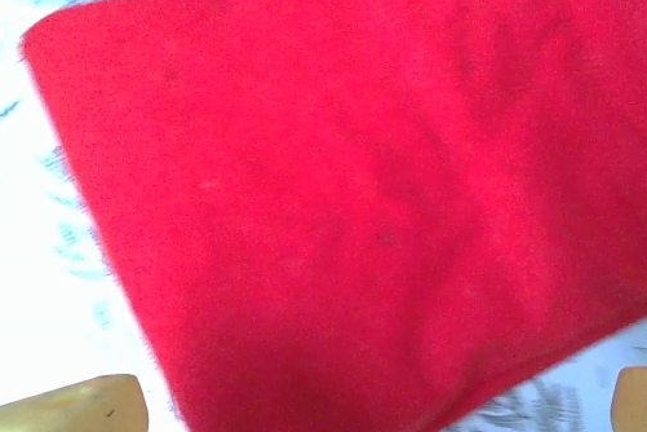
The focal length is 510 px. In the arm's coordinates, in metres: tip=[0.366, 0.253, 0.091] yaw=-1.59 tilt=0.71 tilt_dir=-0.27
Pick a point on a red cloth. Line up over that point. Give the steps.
Red cloth: pixel (389, 171)
Going straight down, the gripper lands at: (343, 375)
Error right in the picture ≈ 0.014 m
Error up in the picture ≈ 0.059 m
Picture right, in the arm's axes = (cos(yaw), sin(yaw)) = (cos(-1.59), sin(-1.59)) = (-0.019, -1.000)
Picture up, in the arm's axes = (-sin(yaw), cos(yaw)) = (1.000, -0.019)
Move = error right · picture right + error up · picture up = 0.014 · (-0.019, -1.000) + 0.059 · (1.000, -0.019) = (0.059, -0.015) m
Target = tip + move = (0.366, 0.253) + (0.059, -0.015) = (0.425, 0.238) m
Distance to move = √(0.059² + (-0.015)²) = 0.061 m
Lined up before the move (within 0.02 m)? 0.061 ≥ 0.02, so no
